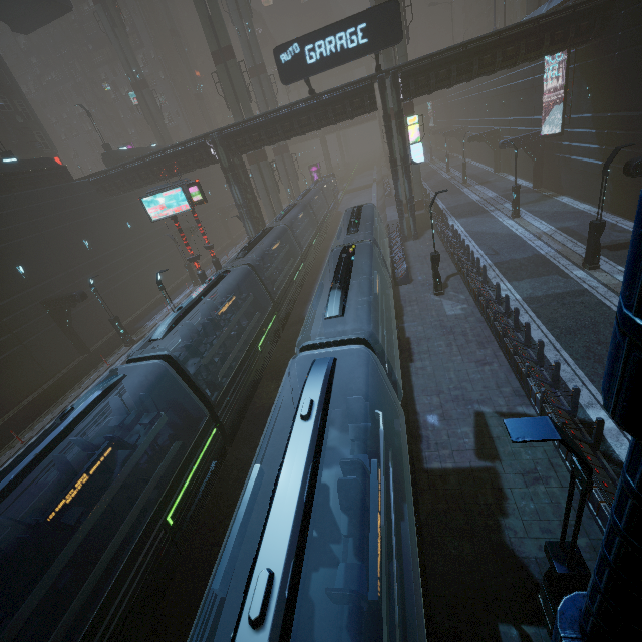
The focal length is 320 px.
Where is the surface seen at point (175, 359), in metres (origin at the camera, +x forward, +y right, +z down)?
(10.86, -4.94, 1.31)

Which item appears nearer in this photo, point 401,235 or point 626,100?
point 626,100

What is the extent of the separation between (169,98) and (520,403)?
245 feet

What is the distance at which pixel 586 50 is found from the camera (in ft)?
70.3

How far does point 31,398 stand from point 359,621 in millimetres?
25851

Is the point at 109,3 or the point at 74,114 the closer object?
the point at 109,3

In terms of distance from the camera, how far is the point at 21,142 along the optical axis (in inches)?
1294

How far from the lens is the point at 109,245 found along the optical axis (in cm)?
2977

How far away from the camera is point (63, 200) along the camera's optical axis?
1023 inches

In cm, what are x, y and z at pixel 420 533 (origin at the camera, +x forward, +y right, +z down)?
(857, 266, 566)

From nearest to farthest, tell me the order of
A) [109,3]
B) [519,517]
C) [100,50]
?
1. [519,517]
2. [109,3]
3. [100,50]

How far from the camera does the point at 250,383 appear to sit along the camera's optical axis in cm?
1489

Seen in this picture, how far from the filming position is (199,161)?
26609mm

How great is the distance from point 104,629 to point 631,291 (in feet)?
35.2

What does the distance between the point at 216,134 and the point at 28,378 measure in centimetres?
2233

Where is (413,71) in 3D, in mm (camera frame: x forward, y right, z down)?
(21250, 6143, -16502)

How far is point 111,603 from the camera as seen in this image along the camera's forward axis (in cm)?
729

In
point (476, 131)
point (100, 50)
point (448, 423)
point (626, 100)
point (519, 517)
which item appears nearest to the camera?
point (519, 517)

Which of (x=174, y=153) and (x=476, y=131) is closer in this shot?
(x=174, y=153)

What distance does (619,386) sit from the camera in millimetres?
894

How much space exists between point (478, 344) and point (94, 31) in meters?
79.3

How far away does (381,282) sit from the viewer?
15820mm

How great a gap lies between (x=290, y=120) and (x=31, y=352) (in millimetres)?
24967
